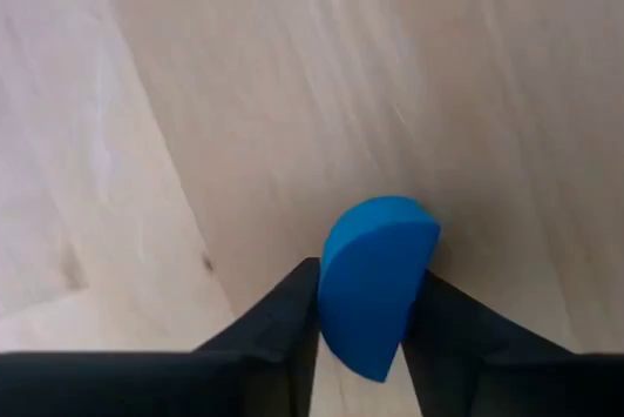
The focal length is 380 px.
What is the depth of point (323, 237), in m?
0.102
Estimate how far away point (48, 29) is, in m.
0.105
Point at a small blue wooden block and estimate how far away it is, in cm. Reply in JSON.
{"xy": [382, 240], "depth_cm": 7.9}
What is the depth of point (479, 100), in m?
0.089
